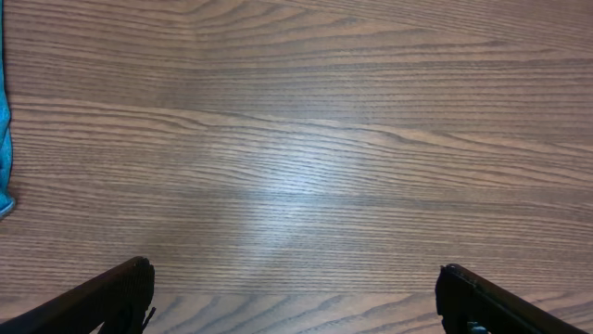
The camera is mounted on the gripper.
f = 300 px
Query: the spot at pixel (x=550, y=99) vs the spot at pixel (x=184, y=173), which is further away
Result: the spot at pixel (x=550, y=99)
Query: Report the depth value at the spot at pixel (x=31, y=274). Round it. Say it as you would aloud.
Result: twenty-three centimetres
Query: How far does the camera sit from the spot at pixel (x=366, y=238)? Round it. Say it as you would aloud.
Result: twenty-nine centimetres
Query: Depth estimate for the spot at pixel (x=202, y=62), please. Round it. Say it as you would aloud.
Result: twenty-nine centimetres
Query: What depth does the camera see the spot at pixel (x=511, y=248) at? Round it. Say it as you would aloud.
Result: thirty-one centimetres
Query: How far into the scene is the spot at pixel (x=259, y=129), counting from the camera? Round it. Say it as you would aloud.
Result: twenty-eight centimetres
